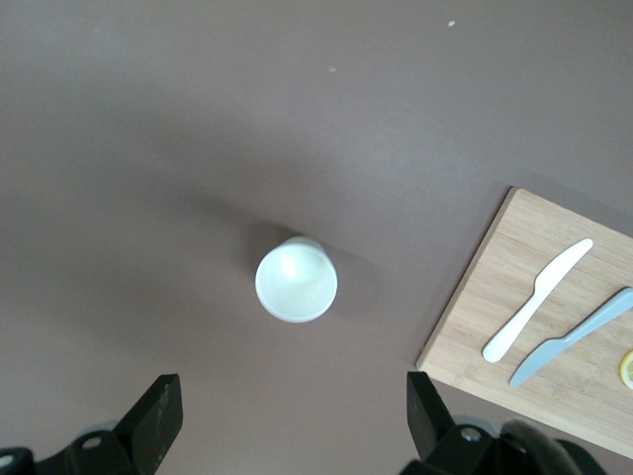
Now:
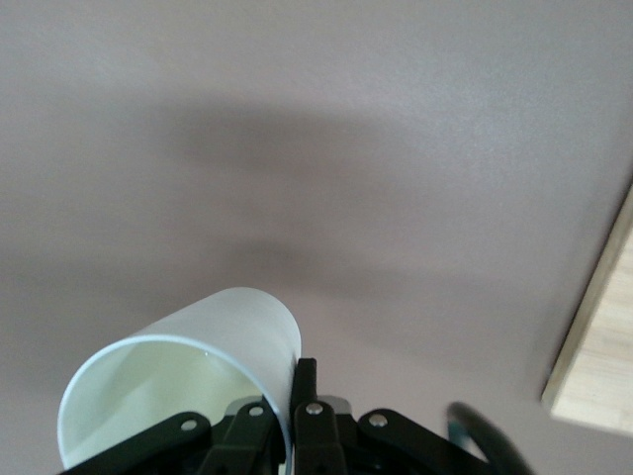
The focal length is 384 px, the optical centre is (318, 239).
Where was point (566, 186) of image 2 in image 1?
[446, 240]
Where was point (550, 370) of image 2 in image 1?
[423, 346]
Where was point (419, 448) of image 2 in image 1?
on the gripper
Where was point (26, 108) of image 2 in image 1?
[142, 123]
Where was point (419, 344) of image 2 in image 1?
[351, 318]
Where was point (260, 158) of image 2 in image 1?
[282, 188]
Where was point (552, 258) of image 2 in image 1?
[433, 279]
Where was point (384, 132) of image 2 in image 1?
[356, 189]
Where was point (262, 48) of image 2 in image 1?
[299, 128]
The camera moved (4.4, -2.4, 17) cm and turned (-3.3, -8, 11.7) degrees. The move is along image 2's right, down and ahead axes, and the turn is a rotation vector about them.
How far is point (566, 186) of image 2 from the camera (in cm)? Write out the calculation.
Same point in image 1: (446, 240)
Lens distortion: small
Corrected for the turn = (446, 240) rotated by (3.3, 8, -11.7) degrees = (504, 184)
Disparity in x = 504 - 566 = -62 px
Pixels from centre = 504 - 318 = 186 px
Depth = (focal length * move right - pixels from centre * move ahead) / disparity = (384 * 4.4 - 186 * 17) / (-62) = (1689.6 - 3162) / (-62) = -1472.4 / (-62) = 23.7 cm
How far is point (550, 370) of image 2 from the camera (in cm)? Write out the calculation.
Same point in image 1: (423, 346)
Lens distortion: small
Corrected for the turn = (423, 346) rotated by (3.3, 8, -11.7) degrees = (500, 298)
Disparity in y = 298 - 370 = -72 px
Pixels from centre = 298 - 239 = 59 px
Depth = (focal length * move down - pixels from centre * move ahead) / disparity = (384 * (-2.4) - 59 * 17) / (-72) = (-921.6 - 1003) / (-72) = -1924.6 / (-72) = 26.7 cm
